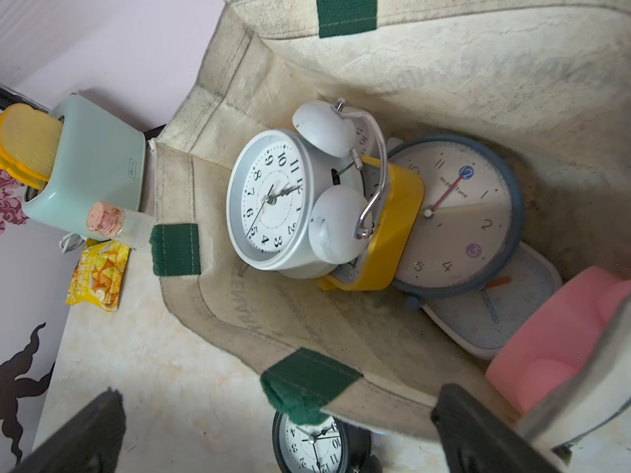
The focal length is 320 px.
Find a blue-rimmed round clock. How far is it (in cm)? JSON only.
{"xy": [463, 239], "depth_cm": 25.2}
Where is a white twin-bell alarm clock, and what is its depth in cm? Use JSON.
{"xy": [300, 211], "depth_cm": 21.9}
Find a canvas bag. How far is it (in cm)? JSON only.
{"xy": [576, 54], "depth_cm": 16.4}
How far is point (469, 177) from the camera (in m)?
0.256
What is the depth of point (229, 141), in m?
0.287
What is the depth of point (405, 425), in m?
0.130
